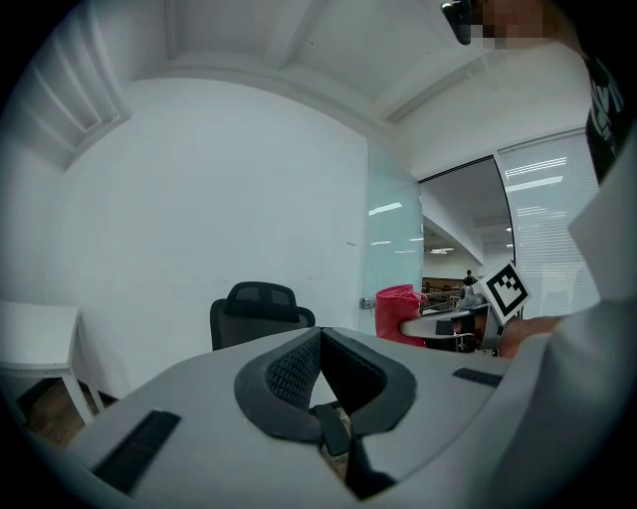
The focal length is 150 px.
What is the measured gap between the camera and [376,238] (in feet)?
3.82

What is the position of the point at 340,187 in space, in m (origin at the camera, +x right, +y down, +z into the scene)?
(0.167, -0.509, 1.085)

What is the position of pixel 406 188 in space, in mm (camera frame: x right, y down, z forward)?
(958, -719, 1435)

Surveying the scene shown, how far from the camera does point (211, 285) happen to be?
0.68 metres

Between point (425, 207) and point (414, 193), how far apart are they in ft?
2.35

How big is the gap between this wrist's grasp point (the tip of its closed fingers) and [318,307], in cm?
87.5

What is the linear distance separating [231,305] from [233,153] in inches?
34.85

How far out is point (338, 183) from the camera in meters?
1.08

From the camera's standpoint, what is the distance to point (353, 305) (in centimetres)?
105.7

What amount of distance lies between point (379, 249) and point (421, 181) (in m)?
1.17

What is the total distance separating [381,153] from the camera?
1.34 metres

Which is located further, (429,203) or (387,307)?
(429,203)

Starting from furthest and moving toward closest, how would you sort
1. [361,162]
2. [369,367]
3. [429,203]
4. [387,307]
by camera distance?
[429,203], [361,162], [387,307], [369,367]

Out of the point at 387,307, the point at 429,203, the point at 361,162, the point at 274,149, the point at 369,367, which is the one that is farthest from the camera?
the point at 429,203

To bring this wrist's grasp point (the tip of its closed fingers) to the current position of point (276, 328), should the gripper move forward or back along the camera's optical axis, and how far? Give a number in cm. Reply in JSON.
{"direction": "forward", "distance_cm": 58.1}

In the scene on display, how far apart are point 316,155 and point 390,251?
3.220 ft

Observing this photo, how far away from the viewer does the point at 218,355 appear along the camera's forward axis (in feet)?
0.21

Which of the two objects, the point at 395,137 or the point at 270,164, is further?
the point at 395,137

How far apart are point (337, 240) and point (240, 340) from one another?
84.4 cm

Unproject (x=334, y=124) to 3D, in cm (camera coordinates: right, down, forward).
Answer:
(14.5, -118.8, 112.4)

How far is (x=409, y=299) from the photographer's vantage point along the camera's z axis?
187 millimetres

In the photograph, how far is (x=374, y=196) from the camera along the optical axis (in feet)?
3.98

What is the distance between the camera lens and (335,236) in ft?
3.39

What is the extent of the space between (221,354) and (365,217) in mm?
1228

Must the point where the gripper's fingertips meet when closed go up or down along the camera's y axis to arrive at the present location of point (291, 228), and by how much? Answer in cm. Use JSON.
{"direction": "up", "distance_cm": 21.0}

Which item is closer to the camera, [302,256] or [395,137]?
[302,256]

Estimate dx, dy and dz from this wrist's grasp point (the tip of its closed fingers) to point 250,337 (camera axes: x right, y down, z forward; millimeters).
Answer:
(-348, 363, 539)
